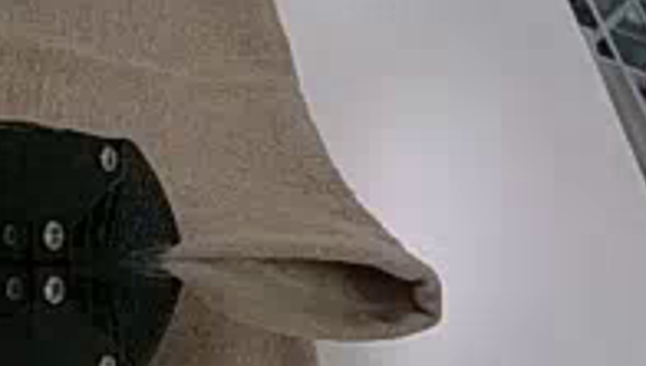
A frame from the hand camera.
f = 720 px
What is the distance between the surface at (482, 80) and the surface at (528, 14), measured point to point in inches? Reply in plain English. The distance from the surface at (482, 80) to the surface at (528, 14) is 5.5 inches.
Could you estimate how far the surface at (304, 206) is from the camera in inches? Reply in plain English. From where the picture was taken, the surface at (304, 206) is about 14.1 inches away.
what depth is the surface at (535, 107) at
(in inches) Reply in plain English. Measured from the camera, the surface at (535, 107) is 22.0 inches away.
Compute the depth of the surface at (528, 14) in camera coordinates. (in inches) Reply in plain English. The distance between the lens and the surface at (528, 14) is 25.3 inches.
